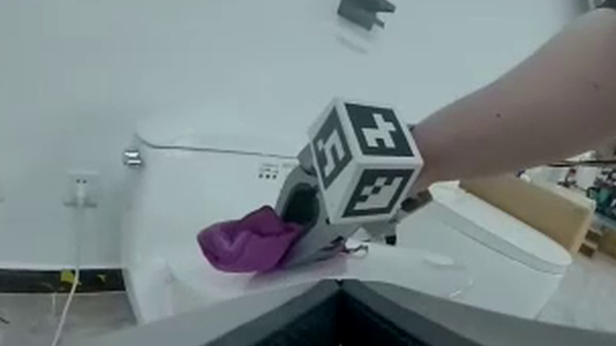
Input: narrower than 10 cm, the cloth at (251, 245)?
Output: yes
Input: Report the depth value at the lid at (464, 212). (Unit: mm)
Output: 1107 mm
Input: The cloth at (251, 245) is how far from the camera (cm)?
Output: 28.8 cm
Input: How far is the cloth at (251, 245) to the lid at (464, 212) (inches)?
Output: 40.2 in
